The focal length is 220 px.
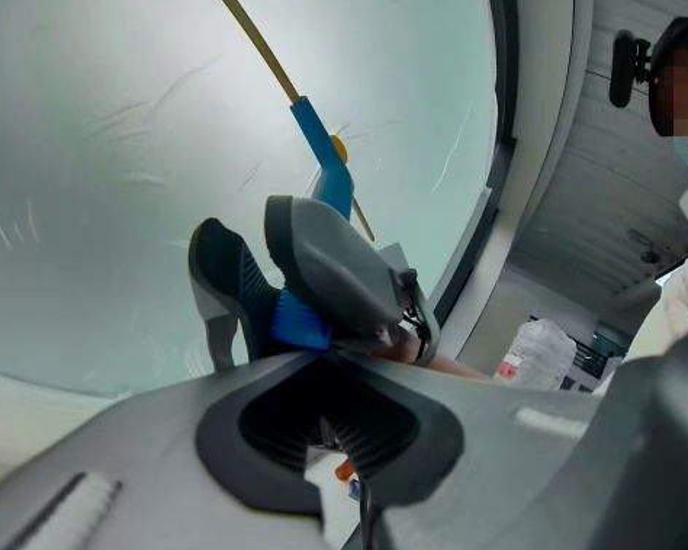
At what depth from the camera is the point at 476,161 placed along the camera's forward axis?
0.777 m

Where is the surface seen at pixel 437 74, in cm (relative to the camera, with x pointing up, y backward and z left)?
(35.0, -28.4, -18.2)

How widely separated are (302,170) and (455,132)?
1.595ft

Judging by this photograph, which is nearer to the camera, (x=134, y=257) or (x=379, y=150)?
(x=134, y=257)

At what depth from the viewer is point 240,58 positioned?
0.095 meters

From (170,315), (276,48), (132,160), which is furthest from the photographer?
(170,315)

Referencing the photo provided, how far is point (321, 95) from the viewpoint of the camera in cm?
15.7

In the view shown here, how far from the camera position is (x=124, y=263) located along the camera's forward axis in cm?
10.8

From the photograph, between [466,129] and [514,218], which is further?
[514,218]

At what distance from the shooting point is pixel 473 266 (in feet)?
6.647

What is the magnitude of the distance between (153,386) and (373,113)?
39.5cm

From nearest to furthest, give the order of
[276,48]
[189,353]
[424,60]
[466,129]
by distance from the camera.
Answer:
[276,48], [189,353], [424,60], [466,129]

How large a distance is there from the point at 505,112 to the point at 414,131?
1.465 metres

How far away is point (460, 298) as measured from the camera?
1995mm

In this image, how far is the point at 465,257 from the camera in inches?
47.19

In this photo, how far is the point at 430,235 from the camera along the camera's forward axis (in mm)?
630

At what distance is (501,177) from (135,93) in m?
1.743

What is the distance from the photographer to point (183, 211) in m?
0.125

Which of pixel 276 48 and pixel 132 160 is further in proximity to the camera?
pixel 276 48

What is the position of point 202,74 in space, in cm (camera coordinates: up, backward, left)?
(12.5, -8.5, 8.8)

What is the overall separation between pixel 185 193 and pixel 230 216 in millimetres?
41

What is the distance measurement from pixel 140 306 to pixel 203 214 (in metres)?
0.092

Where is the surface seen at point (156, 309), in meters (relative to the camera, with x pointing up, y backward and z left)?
(-0.034, -0.142, 0.151)
